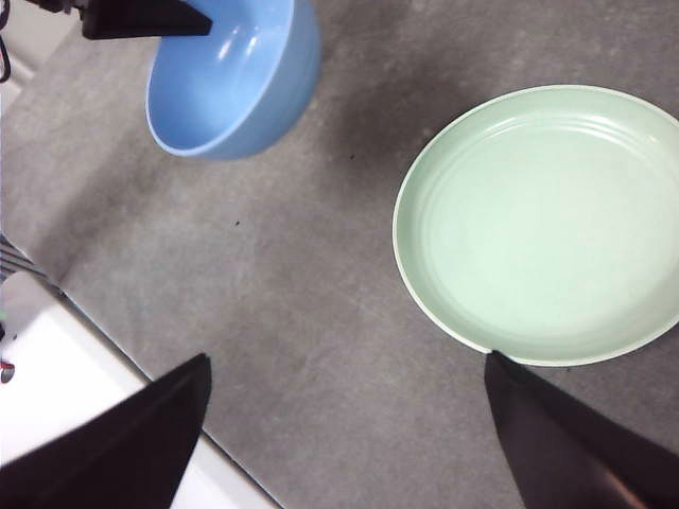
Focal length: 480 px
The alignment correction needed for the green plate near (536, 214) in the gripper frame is 13.1 centimeters right and 2.4 centimeters down.
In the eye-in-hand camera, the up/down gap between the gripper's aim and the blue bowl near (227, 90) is 5.7 centimeters up.
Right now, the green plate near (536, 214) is 25.5 centimeters from the gripper tips.
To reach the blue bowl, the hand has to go left.
